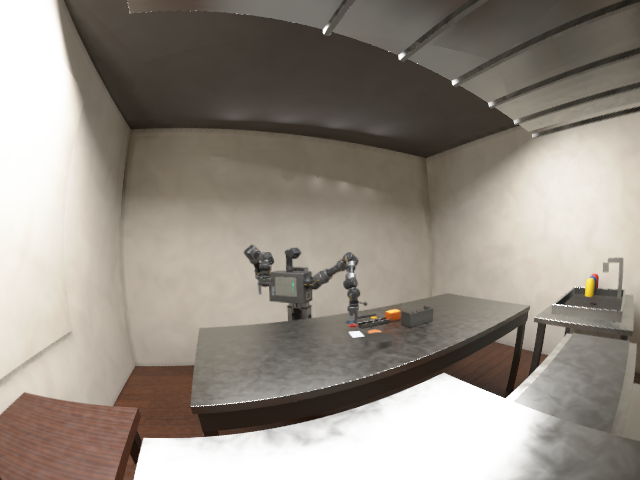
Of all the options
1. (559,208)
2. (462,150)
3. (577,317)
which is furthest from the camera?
(462,150)

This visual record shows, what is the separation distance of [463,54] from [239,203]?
2.90 metres

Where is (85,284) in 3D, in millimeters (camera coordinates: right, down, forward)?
(-1971, 374, 1562)

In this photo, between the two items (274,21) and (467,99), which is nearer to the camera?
(274,21)

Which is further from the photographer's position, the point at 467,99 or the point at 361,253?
the point at 361,253

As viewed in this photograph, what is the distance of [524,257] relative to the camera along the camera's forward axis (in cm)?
268.4

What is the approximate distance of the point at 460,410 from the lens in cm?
31.3

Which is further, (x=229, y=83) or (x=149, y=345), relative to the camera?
(x=149, y=345)

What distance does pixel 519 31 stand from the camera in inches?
16.03

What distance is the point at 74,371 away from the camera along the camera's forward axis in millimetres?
1127

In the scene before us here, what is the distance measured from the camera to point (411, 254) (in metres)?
4.12

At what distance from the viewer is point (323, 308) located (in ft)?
11.46

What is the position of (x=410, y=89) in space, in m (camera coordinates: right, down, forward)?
(0.900, -1.496, 2.208)

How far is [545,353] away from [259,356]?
3422 mm

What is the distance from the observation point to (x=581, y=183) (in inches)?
73.87

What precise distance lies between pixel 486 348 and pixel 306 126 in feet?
12.57

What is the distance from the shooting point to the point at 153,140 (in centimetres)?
265.8

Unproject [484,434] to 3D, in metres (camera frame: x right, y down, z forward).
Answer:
(0.227, 0.269, 0.241)

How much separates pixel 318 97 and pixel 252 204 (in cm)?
150.3

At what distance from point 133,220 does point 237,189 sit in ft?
4.48

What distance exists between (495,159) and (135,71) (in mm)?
4346

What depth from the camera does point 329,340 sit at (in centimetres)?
157.8

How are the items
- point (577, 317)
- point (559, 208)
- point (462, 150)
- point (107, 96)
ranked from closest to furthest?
point (577, 317) → point (107, 96) → point (559, 208) → point (462, 150)
